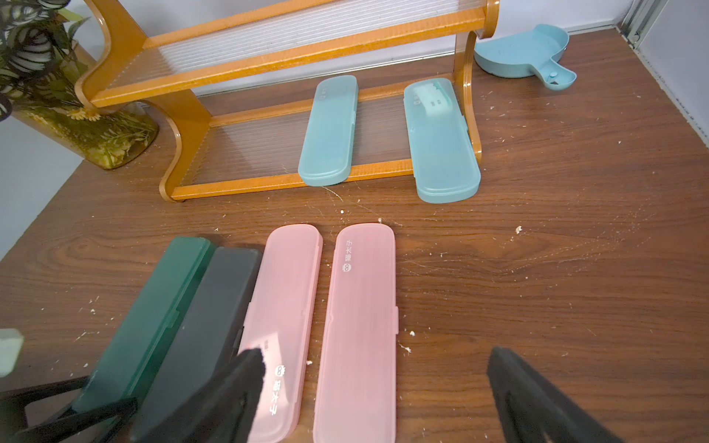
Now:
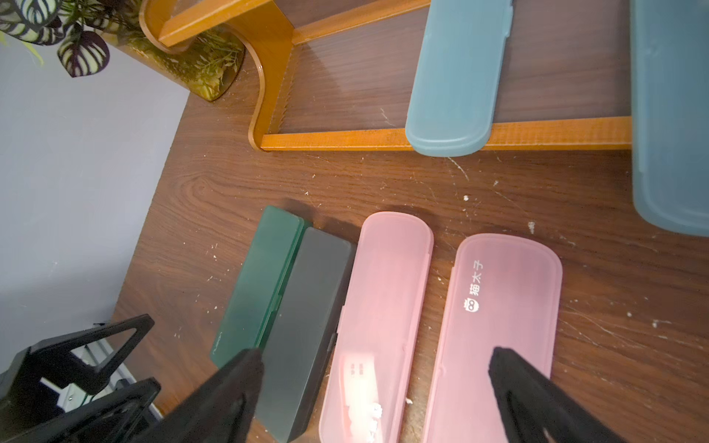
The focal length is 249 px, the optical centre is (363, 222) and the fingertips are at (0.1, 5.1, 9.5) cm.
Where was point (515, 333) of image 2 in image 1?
[374, 276]
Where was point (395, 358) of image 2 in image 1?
[296, 325]
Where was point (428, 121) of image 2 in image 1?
[312, 164]
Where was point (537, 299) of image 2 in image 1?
[384, 254]
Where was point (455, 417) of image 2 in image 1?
[341, 347]
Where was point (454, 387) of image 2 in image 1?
[339, 326]
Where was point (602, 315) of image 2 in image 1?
[419, 258]
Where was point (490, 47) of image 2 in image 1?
[345, 126]
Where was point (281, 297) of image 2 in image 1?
[181, 312]
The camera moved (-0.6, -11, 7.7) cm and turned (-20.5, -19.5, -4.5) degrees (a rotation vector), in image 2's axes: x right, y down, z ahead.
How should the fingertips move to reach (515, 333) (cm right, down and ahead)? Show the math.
Same point in image 1: (374, 276)
Lens distortion: small
With the camera's turn undone = (374, 276) rotated by (20.5, 19.5, 4.5) degrees = (463, 190)
Shift in y = 190 − 333 = -143 px
Pixels from centre = 190 − 222 = -32 px
Depth = (focal length × move down − pixels from centre × move ahead) / shift = (249 × (-11) − (-32) × 7.7) / (-143) = (-2739 − (-246.4)) / (-143) = -2492.6 / (-143) = 17.4 cm
Right of the camera ≈ 10.6 cm
Down from the camera ≈ 7.3 cm
Offset = (right, down, depth) − fingertips = (10.6, 7.3, 17.4) − (0.1, 5.1, 9.5) = (10.5, 2.2, 7.9) cm
If I closed now, would that point be between the fingertips? no
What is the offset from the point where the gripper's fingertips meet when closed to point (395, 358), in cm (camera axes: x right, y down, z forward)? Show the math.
Same point in image 1: (296, 325)
Lens distortion: small
With the camera's turn undone = (296, 325) rotated by (20.5, 19.5, 4.5) degrees = (381, 227)
Shift in y = 227 − 358 = -131 px
Pixels from centre = 227 − 222 = 5 px
Depth = (focal length × move down − pixels from centre × move ahead) / shift = (249 × (-11) − 5 × 7.7) / (-131) = (-2739 − 38.5) / (-131) = -2777.5 / (-131) = 21.2 cm
Right of the camera ≈ 2.7 cm
Down from the camera ≈ 10.8 cm
Offset = (right, down, depth) − fingertips = (2.7, 10.8, 21.2) − (0.1, 5.1, 9.5) = (2.6, 5.7, 11.7) cm
If I closed now, would that point be between the fingertips? no
